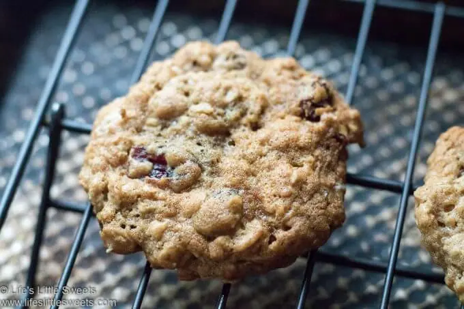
The length of the cranberry piece at x=156, y=162 is about 0.013 m.
Straight-line distance, the cranberry piece at x=156, y=162 to the large oatmeal cookie at x=221, y=162: 0.018 m.
Side to side, the width of the large oatmeal cookie at x=221, y=162 is about 0.077 m.
The real width of the cranberry piece at x=156, y=162 is roughly 0.007 m.
From the viewpoint of this photo, the cranberry piece at x=156, y=162 is 0.240 m away.
